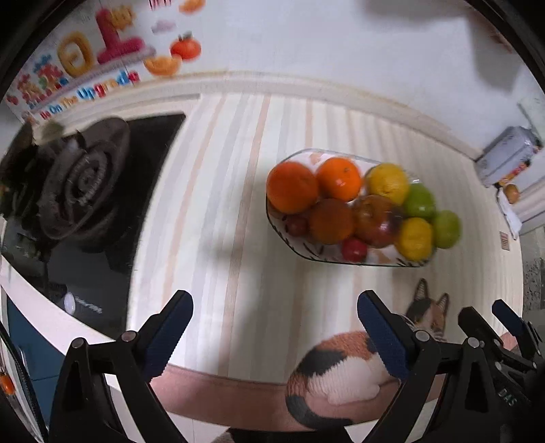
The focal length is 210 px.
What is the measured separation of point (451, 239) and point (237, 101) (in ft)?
1.396

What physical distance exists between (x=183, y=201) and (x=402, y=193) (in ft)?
0.978

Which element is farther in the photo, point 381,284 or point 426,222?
point 381,284

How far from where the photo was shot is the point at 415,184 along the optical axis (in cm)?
24.9

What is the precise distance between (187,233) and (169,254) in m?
0.038

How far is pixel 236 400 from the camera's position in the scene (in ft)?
0.654

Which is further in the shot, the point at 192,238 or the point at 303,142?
the point at 303,142

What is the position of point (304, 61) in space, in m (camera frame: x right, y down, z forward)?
(0.053, -0.298, 0.274)

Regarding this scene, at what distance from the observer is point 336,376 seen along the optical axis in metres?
0.216

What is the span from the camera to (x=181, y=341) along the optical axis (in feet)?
0.718

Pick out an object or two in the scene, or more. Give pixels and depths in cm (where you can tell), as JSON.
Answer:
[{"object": "patterned fruit plate", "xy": [307, 254], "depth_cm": 23.5}, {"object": "black gas stove", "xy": [78, 191]}]

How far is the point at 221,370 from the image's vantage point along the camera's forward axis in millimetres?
212

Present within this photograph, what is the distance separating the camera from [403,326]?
7.3 cm

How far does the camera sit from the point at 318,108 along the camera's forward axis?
34.5 centimetres

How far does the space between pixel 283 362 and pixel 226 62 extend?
484mm

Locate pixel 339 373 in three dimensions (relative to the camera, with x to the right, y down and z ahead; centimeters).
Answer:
(8.6, 18.5, 21.7)

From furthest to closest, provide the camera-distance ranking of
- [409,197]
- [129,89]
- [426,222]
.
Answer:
[129,89], [409,197], [426,222]

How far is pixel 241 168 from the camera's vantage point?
0.965 ft
